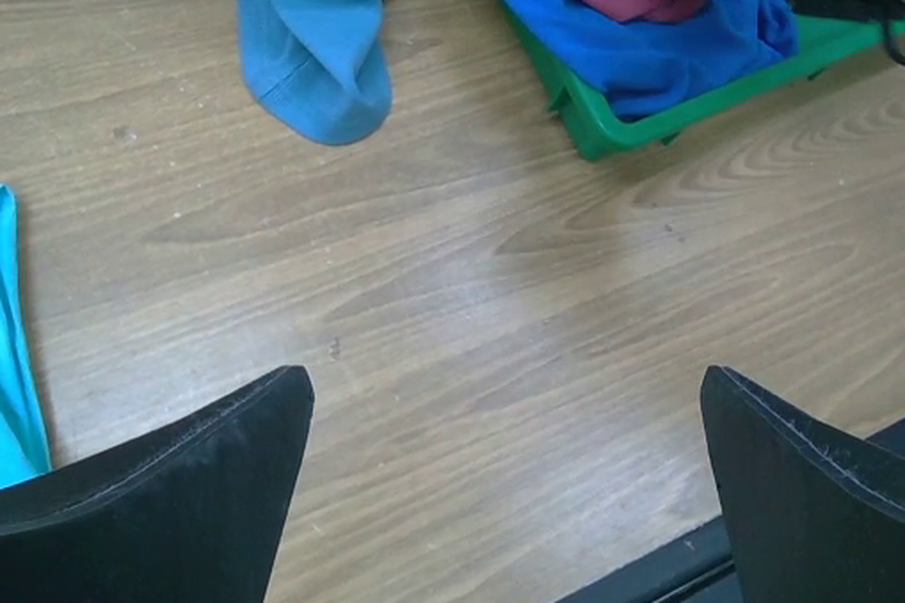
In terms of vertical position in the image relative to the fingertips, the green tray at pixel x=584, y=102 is further up.
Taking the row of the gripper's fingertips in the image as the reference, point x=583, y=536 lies below it.
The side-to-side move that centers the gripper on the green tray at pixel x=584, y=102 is 32mm right.
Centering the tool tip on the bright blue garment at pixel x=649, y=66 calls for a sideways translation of 67mm right.
